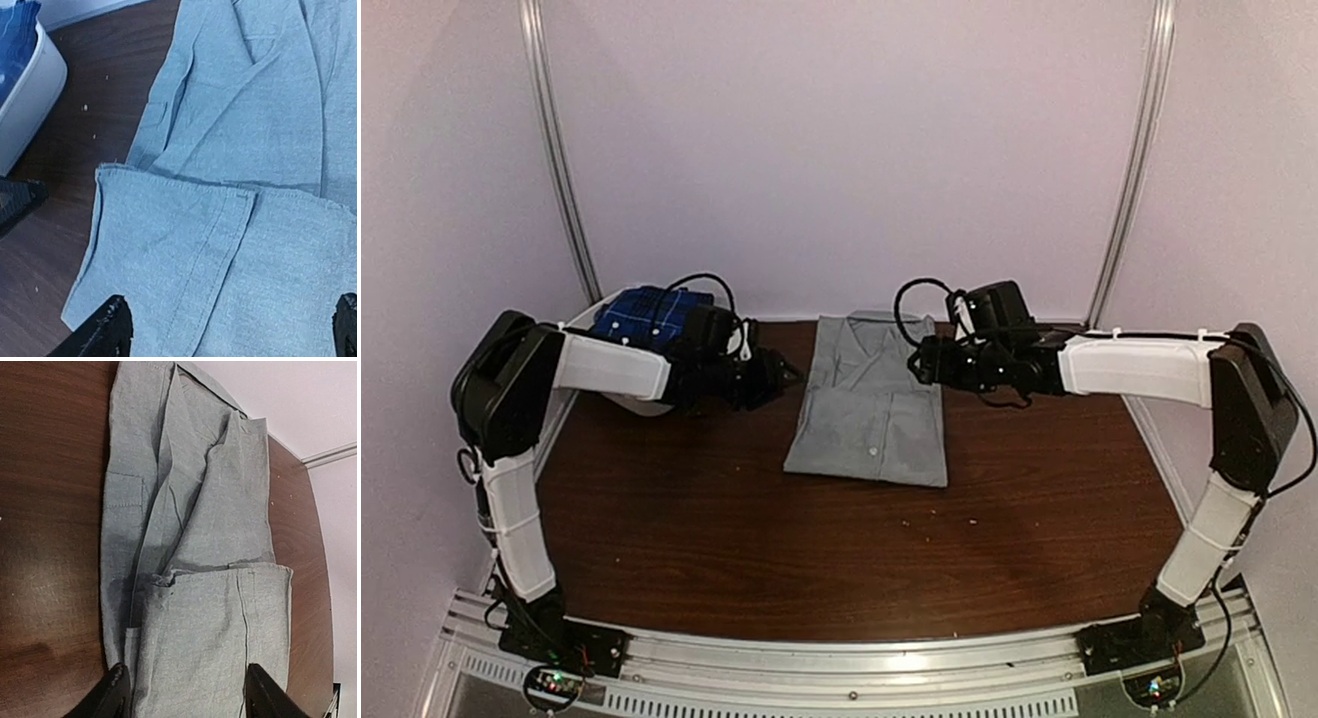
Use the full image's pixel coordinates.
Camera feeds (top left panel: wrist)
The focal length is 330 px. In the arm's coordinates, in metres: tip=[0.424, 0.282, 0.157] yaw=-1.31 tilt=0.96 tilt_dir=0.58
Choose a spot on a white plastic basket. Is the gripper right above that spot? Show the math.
White plastic basket: at (28, 102)
Going straight down, the gripper lands at: (316, 301)
Error right in the image ≈ -0.329 m
Error up in the image ≈ 0.231 m
Image right, in the arm's axes = (cos(yaw), sin(yaw)) = (cos(-1.31), sin(-1.31)) = (0.258, -0.966)
Image up, in the arm's axes = (-sin(yaw), cos(yaw)) = (0.966, 0.258)
Move = error right · image right + error up · image up = -0.329 · (0.258, -0.966) + 0.231 · (0.966, 0.258) = (0.138, 0.377) m
Target = tip + move = (0.424, 0.282) + (0.138, 0.377) = (0.562, 0.659) m
Distance to move = √(0.138² + 0.377²) = 0.401 m
Lined up (within 0.02 m)? 0.401 ≥ 0.02, so no
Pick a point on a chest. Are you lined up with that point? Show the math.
Chest: at (233, 268)
Going straight down, the gripper lands at: (316, 301)
Error right in the image ≈ -0.059 m
Error up in the image ≈ 0.028 m
Image right, in the arm's axes = (cos(yaw), sin(yaw)) = (cos(-1.31), sin(-1.31)) = (0.258, -0.966)
Image up, in the arm's axes = (-sin(yaw), cos(yaw)) = (0.966, 0.258)
Move = error right · image right + error up · image up = -0.059 · (0.258, -0.966) + 0.028 · (0.966, 0.258) = (0.012, 0.064) m
Target = tip + move = (0.424, 0.282) + (0.012, 0.064) = (0.436, 0.346) m
Distance to move = √(0.012² + 0.064²) = 0.065 m
Lined up (within 0.02 m)? 0.065 ≥ 0.02, so no
